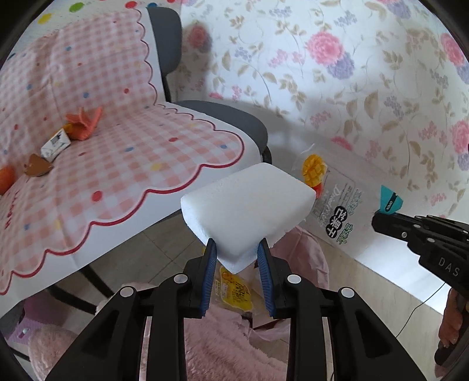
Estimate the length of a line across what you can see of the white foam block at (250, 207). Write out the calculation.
Real size ≈ 6.6 cm
Opposite edges: (225, 177), (278, 240)
Size in the image = √((278 − 225)² + (240 − 177)²) = 82 px
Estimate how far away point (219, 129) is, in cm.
28.8
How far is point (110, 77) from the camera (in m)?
0.295
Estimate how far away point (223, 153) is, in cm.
24.4
